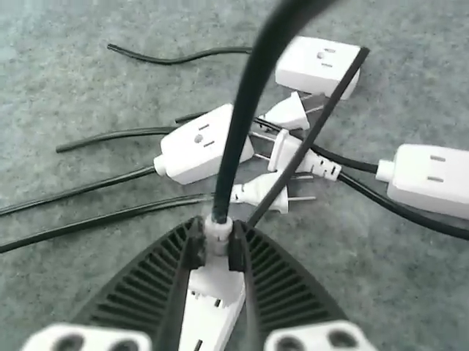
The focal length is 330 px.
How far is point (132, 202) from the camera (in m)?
0.200
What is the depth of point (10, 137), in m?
0.240
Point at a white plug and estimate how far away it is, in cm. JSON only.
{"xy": [427, 175], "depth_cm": 15.6}
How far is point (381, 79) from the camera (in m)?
0.205
